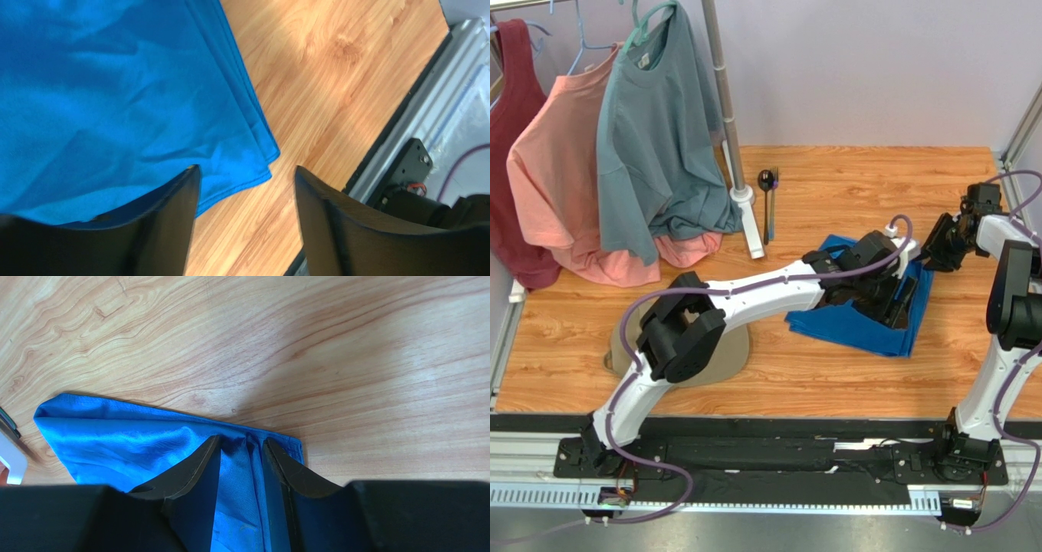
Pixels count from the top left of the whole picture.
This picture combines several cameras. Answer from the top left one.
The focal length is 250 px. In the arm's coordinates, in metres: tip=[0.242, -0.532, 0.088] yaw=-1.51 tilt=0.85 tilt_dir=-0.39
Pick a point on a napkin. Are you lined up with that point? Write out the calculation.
Napkin: at (115, 103)
Spot straight below the gripper: (210, 152)
Gap right in the image ≈ -0.071 m
Gap up in the image ≈ 0.040 m
Image right, in the arm's axes = (cos(yaw), sin(yaw)) = (cos(-1.51), sin(-1.51)) = (0.061, -0.998)
Image up, in the arm's axes = (-sin(yaw), cos(yaw)) = (0.998, 0.061)
Move = gap right · image right + gap up · image up = -0.071 · (0.061, -0.998) + 0.040 · (0.998, 0.061) = (0.036, 0.073) m
Target = tip + move = (0.242, -0.532) + (0.036, 0.073) = (0.278, -0.459) m
Length of the move = √(0.036² + 0.073²) = 0.081 m
Lined up (within 0.02 m)? 0.081 ≥ 0.02, so no
